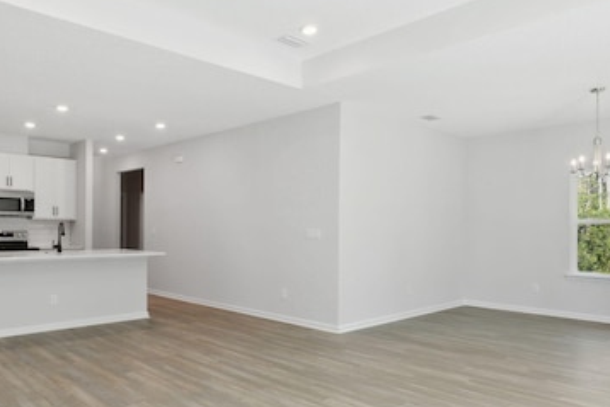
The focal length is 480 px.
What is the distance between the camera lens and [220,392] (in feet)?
11.3

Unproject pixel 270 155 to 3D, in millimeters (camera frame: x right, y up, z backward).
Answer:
(-532, 634, -6559)

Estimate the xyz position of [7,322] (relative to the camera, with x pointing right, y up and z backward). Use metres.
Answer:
(-3.28, -1.31, -4.64)

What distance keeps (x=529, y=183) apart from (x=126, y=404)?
6744 mm

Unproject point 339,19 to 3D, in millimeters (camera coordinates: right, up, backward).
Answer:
(237, 1527, -4245)

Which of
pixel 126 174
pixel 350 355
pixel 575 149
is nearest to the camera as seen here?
pixel 350 355

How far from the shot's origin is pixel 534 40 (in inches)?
164

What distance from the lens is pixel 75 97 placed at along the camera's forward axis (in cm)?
516

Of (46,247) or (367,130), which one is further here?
(46,247)

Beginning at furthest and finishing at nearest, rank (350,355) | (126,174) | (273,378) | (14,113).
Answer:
(126,174)
(14,113)
(350,355)
(273,378)

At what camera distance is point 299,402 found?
11.0ft

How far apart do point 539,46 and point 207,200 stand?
15.4 feet

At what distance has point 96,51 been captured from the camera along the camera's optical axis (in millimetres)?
3838

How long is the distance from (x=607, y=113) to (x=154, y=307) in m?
6.60

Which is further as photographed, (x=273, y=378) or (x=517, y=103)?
(x=517, y=103)

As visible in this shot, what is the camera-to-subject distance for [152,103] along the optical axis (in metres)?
5.50

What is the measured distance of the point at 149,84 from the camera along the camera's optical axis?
4777 millimetres

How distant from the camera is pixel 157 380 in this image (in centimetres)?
358

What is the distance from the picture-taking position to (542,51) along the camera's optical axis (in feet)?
14.6

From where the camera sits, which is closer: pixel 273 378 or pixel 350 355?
pixel 273 378

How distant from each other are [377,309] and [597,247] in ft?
10.6

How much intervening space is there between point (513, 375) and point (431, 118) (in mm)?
3528

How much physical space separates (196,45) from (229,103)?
4.96ft
